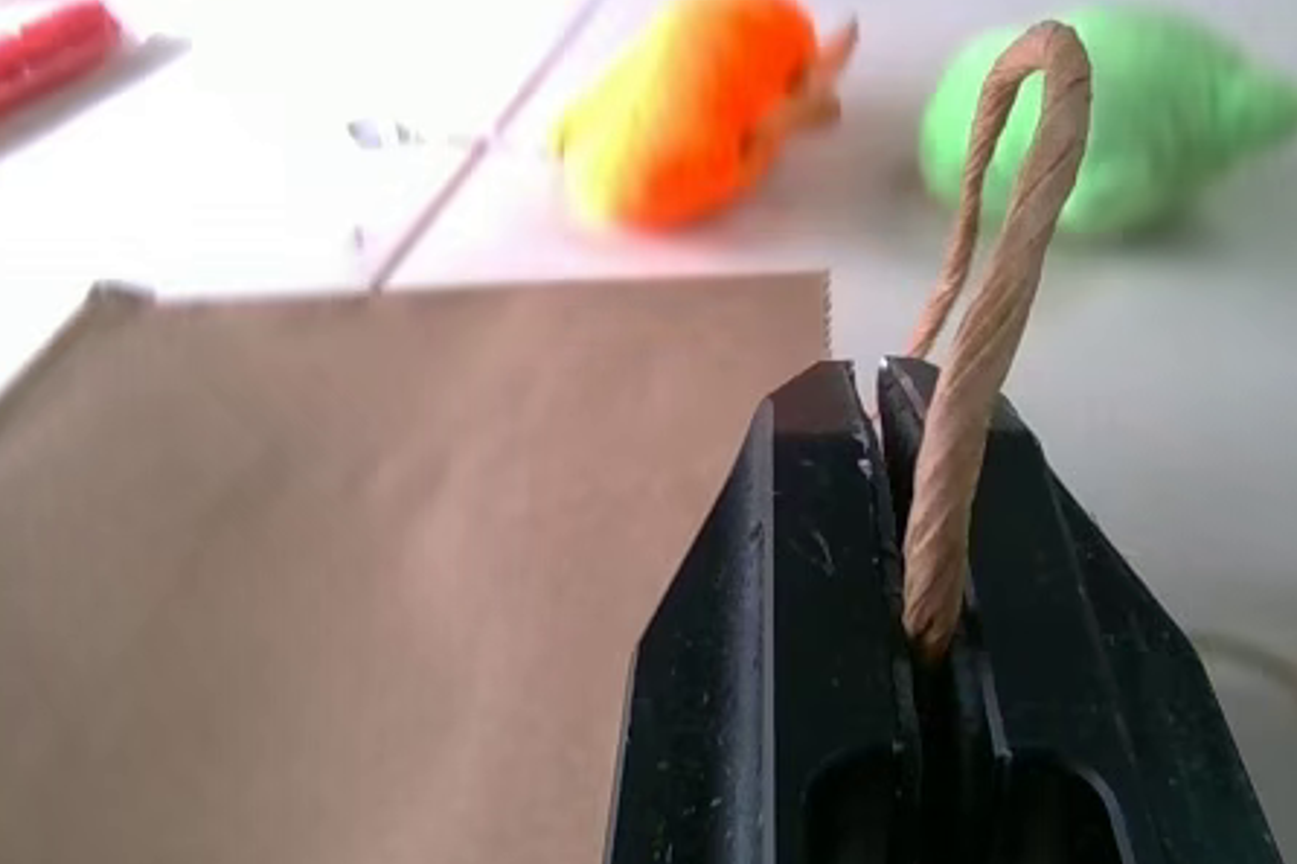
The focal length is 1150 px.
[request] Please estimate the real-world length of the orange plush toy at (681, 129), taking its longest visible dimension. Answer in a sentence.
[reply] Lengthwise, the orange plush toy at (681, 129) comes in at around 9.3 centimeters.
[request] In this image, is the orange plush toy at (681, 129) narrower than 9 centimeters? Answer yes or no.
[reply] Yes.
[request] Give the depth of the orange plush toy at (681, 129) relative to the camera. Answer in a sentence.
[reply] The range from the camera to the orange plush toy at (681, 129) is 32.6 centimeters.
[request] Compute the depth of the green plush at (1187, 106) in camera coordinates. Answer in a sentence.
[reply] From the lens, the green plush at (1187, 106) is about 30.4 centimeters away.
